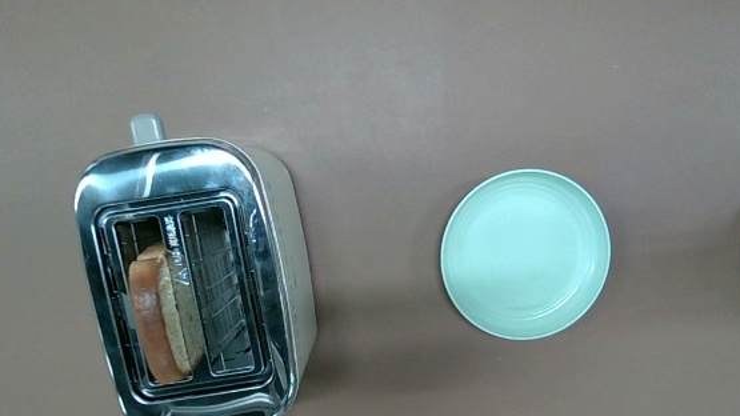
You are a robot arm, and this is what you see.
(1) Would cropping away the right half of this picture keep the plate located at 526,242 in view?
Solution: No
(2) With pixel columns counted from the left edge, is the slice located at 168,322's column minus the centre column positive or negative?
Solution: Negative
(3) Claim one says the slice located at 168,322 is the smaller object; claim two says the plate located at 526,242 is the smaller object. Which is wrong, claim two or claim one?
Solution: Claim two
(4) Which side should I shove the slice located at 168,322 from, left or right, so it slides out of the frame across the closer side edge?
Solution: Right
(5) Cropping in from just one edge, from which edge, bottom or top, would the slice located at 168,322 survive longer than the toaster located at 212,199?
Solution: Top
